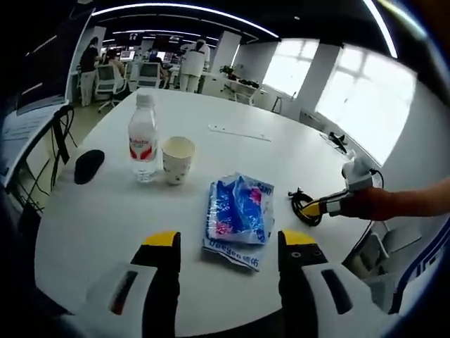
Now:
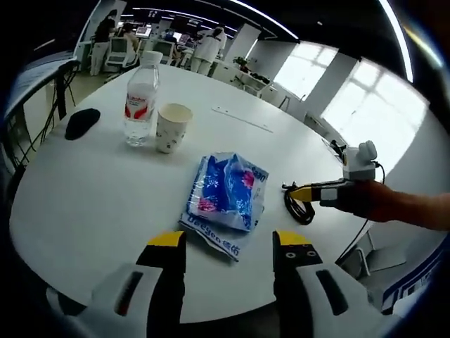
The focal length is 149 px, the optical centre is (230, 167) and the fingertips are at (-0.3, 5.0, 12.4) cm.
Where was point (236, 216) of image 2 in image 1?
[250, 234]
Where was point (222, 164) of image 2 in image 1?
[230, 187]
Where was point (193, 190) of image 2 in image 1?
[208, 216]
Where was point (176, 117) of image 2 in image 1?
[180, 152]
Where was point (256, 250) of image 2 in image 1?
[272, 258]
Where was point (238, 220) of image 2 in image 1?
[253, 236]
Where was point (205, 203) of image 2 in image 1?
[221, 226]
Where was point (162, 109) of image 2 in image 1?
[164, 145]
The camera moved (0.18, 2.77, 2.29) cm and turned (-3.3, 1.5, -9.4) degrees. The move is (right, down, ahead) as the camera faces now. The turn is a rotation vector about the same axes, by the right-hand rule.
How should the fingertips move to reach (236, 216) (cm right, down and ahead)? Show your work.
In image 1: (250, 234)
Lens distortion: too large to triangulate
Depth: about 19.5 cm
Right of the camera: about 0.8 cm
Down from the camera: about 6.6 cm
Offset = (right, down, depth) - fingertips = (0.8, 6.6, 19.5) - (-0.3, 5.0, 12.4) = (1.1, 1.6, 7.1) cm
Would the fingertips close on that exact spot? no
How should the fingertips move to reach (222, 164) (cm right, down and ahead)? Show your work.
In image 1: (230, 187)
Lens distortion: small
Corrected for the turn = (230, 187) rotated by (3.3, -1.5, 9.4) degrees = (224, 178)
Shift in y = 178 - 164 = 14 px
Pixels from centre = 178 - 167 = 11 px
Depth = (focal length * move down - pixels from centre * move ahead) / shift = (149 * 2.77 - 11 * 2.29) / 14 = (412.73 - 25.19) / 14 = 387.54 / 14 = 27.7 cm
Right of the camera: about -1.4 cm
Down from the camera: about -0.7 cm
Offset = (right, down, depth) - fingertips = (-1.4, -0.7, 27.7) - (-0.3, 5.0, 12.4) = (-1.1, -5.7, 15.3) cm
Would the fingertips close on that exact spot? no
